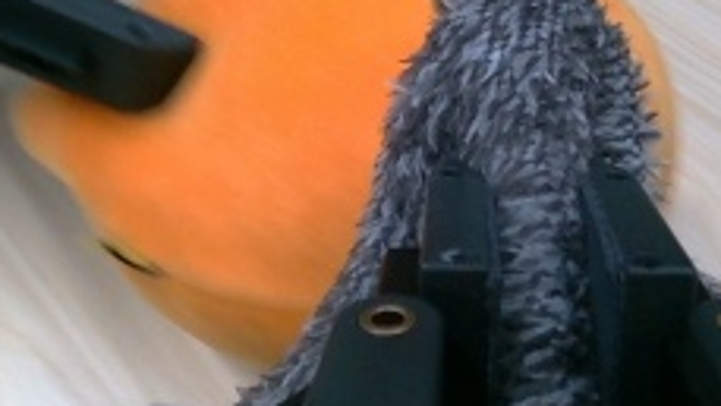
- Find the depth of the spot at x=546, y=130. Answer in m. Roughly is fine.
- 0.10 m
- distance camera the spot at x=615, y=401
Answer in m. Roughly is fine.
- 0.07 m
- Which lies at the greater depth: the spot at x=80, y=398 or the spot at x=486, y=33?
- The spot at x=80, y=398
- distance from camera to the spot at x=99, y=291? Answer in m. Roughly is fine.
- 0.20 m
- Let me know the depth of the spot at x=51, y=247. Answer in m. Roughly is fine.
- 0.21 m
